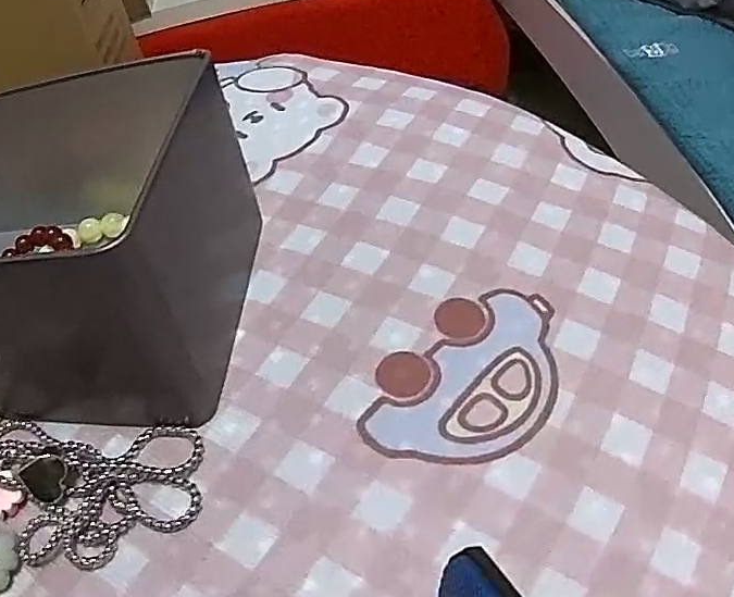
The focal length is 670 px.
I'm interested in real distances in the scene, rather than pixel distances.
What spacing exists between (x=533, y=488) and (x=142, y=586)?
10.1cm

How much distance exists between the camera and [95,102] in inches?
8.17

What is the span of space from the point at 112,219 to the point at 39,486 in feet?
0.36

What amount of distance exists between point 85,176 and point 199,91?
0.08 m

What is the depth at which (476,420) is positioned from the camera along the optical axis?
0.18 metres

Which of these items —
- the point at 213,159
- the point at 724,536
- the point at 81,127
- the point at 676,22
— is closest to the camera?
the point at 724,536

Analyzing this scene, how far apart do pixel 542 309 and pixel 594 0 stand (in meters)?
1.01

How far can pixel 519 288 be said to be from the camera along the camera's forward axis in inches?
8.16

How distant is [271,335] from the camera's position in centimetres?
20.2

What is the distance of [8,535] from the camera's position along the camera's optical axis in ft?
0.51

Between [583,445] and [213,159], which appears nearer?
[583,445]

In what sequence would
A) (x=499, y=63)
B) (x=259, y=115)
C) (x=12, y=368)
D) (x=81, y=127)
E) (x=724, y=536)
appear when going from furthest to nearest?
(x=499, y=63)
(x=259, y=115)
(x=81, y=127)
(x=12, y=368)
(x=724, y=536)

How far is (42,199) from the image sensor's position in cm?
24.0

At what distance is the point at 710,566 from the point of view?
0.465ft

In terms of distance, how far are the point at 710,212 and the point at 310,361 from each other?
684 millimetres

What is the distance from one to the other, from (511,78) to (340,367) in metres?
1.60

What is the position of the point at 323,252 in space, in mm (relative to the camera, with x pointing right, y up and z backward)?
(-14, 15, -225)

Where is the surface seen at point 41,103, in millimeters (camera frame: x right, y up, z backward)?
(-108, 71, -207)

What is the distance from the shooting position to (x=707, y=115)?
0.77m

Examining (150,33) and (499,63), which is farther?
(499,63)

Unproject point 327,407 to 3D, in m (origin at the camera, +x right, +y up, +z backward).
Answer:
(-0.010, -0.030, -0.183)

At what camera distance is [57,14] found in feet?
2.88

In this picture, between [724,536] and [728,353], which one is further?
[728,353]
